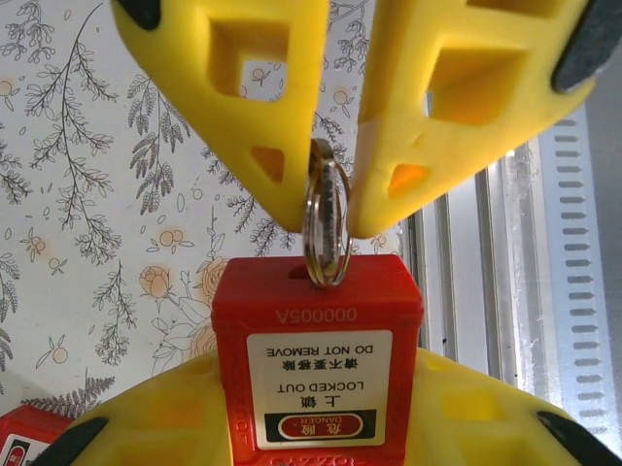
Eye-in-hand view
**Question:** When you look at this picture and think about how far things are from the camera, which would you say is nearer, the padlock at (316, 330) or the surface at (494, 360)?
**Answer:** Closer: the padlock at (316, 330)

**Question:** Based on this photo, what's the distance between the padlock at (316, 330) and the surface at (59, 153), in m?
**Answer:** It comes to 0.226 m.

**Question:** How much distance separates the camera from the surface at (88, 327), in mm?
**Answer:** I'd say 215 mm.

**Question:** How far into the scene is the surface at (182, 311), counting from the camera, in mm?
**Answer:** Depth: 222 mm.

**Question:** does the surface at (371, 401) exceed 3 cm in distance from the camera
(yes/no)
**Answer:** Yes

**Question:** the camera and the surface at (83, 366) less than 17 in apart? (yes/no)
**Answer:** Yes

